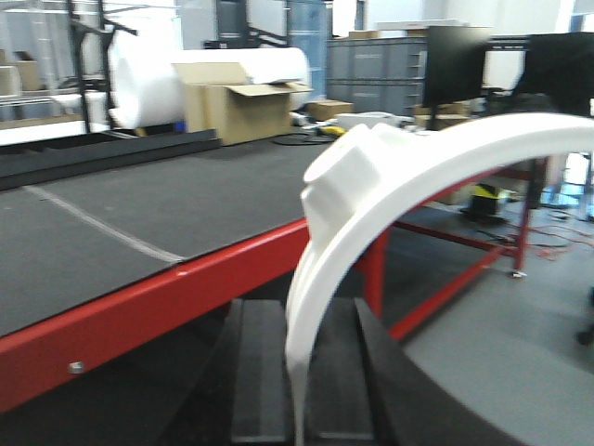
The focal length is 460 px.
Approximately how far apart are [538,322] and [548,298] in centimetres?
21.7

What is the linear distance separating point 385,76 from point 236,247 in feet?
5.395

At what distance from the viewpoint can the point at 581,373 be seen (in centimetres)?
163.1

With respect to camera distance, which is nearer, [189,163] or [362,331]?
[362,331]

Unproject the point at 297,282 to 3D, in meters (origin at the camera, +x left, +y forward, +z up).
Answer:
(0.000, 0.116, -0.019)

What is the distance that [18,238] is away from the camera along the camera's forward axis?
41.08 inches

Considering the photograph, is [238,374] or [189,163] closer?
[238,374]

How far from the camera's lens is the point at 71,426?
1.498 metres

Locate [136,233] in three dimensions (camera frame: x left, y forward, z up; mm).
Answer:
(366, 1050, -59)

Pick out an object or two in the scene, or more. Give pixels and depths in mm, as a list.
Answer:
- pipe [371,186]: 99 mm

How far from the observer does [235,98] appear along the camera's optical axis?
5.880 ft

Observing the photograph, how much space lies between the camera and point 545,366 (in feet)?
5.515

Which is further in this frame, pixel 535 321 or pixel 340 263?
pixel 535 321

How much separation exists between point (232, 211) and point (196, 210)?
96 mm

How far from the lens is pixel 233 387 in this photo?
8.6 centimetres

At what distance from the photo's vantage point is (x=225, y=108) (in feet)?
5.825

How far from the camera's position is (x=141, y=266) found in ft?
2.920
